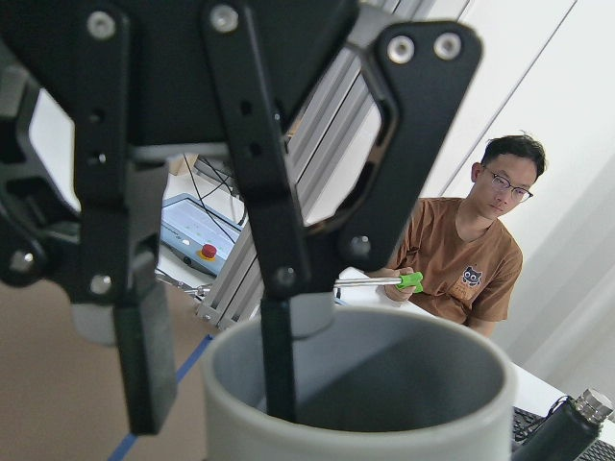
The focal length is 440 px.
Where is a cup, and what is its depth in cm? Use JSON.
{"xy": [396, 384], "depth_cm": 15.4}
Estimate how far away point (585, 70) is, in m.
2.130
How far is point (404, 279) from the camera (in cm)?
116.2
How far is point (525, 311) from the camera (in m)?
2.510
